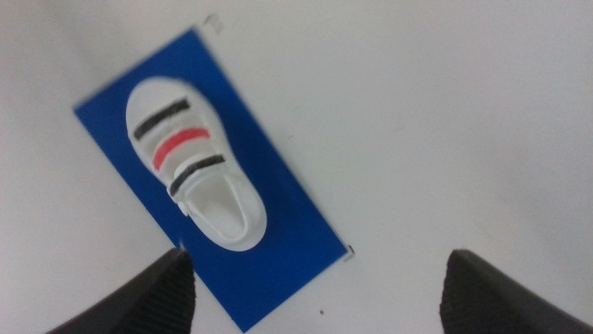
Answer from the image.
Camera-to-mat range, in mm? 307mm
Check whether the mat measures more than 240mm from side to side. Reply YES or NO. NO
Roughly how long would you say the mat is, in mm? 195mm
